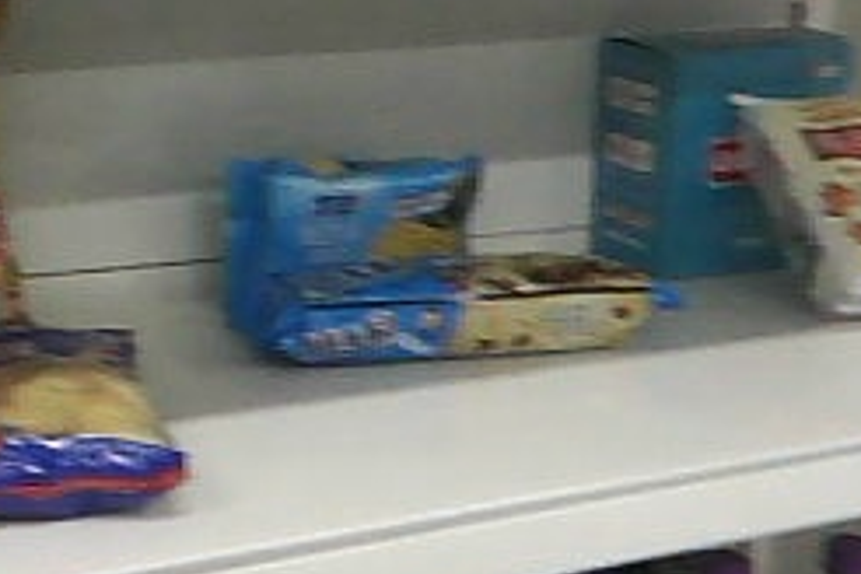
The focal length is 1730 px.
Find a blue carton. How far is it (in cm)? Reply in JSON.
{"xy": [680, 211], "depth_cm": 109.3}
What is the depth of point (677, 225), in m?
1.095
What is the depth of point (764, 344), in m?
0.973
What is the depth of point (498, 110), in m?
1.111
